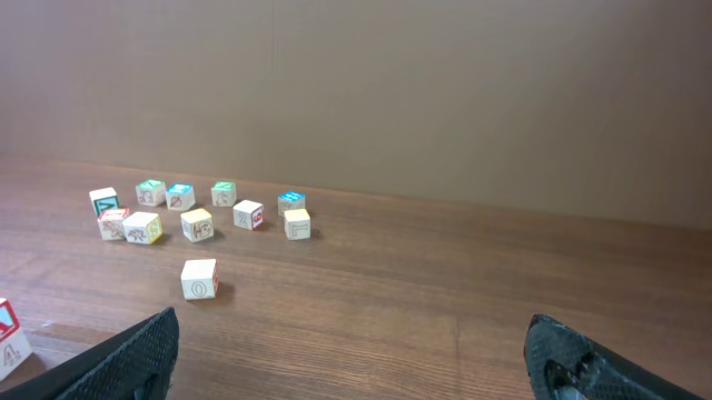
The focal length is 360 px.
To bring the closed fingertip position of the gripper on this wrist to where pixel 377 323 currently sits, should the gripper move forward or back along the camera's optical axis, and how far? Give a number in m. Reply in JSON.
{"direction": "forward", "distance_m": 0.258}

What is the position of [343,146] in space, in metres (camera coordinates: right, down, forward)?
(-0.016, -0.090, 0.617)

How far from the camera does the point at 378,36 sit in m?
0.54

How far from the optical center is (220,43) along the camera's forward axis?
574 millimetres

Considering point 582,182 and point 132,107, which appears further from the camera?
point 132,107

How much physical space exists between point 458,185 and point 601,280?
9.80 inches

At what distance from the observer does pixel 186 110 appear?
24.81 inches

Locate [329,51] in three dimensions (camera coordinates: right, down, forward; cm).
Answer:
(-3.5, -22.7, 55.6)

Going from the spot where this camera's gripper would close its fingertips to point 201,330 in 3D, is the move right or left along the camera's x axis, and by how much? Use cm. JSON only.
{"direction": "left", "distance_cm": 14.0}

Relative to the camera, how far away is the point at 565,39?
50.3cm

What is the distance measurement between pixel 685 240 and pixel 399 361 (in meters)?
0.53

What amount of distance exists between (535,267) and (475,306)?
0.13 m

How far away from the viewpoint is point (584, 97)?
20.84 inches

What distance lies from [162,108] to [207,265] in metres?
0.39

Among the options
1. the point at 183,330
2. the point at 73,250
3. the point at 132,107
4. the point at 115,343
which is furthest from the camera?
the point at 132,107

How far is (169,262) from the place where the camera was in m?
0.42

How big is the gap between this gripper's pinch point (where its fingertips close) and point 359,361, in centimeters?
24.1

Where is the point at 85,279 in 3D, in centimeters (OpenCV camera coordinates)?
(-29.0, 8.8, 38.8)

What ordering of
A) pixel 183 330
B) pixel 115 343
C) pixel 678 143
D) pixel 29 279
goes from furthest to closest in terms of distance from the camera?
pixel 678 143 > pixel 29 279 > pixel 183 330 > pixel 115 343

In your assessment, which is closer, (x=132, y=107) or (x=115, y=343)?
(x=115, y=343)

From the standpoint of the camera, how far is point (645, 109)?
523mm

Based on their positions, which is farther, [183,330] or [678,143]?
[678,143]

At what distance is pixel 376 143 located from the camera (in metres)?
0.61

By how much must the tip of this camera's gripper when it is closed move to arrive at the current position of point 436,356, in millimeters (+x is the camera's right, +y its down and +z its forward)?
(75, 106, 226)

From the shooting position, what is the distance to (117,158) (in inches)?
27.21

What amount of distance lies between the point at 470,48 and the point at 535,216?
0.945 feet

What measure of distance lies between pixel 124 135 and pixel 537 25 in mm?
716
